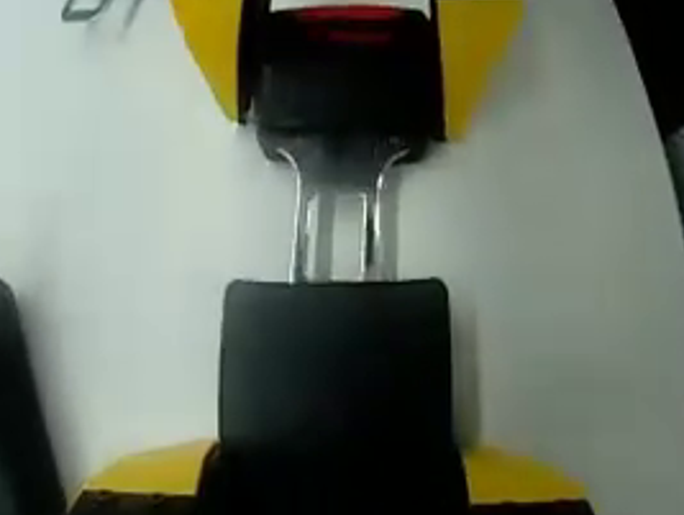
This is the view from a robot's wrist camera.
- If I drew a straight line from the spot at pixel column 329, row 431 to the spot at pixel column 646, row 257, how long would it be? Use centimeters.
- About 10.3 cm apart.
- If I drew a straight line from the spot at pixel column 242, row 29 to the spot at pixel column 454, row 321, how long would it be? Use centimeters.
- About 9.4 cm apart.
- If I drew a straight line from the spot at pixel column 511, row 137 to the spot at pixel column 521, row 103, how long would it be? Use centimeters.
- About 1.3 cm apart.
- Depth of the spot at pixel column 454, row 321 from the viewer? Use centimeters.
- Its depth is about 13.8 cm.
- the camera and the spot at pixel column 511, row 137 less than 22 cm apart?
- Yes
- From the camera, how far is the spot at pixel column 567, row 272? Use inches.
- It's 5.5 in away.
